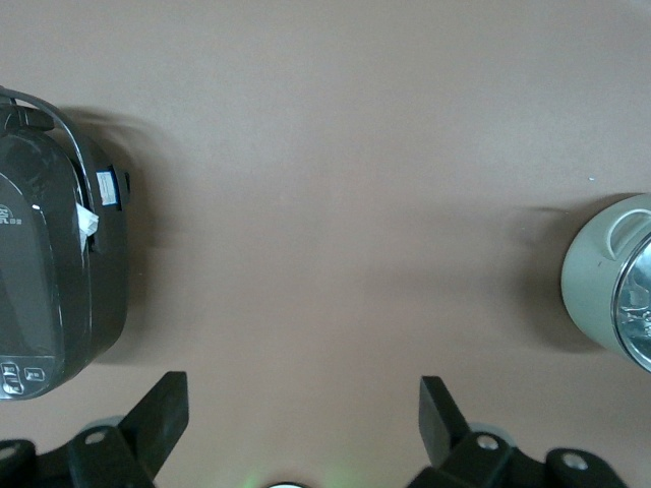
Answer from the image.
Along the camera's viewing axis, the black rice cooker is 0.46 metres out.
